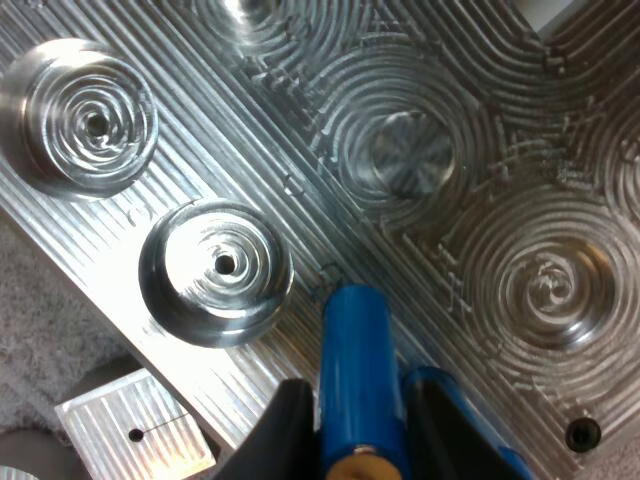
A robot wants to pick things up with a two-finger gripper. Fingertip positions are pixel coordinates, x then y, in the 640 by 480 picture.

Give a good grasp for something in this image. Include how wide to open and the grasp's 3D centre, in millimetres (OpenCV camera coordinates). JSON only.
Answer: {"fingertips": [[391, 233], [394, 72]], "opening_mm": 38, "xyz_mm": [16, -23, 147]}

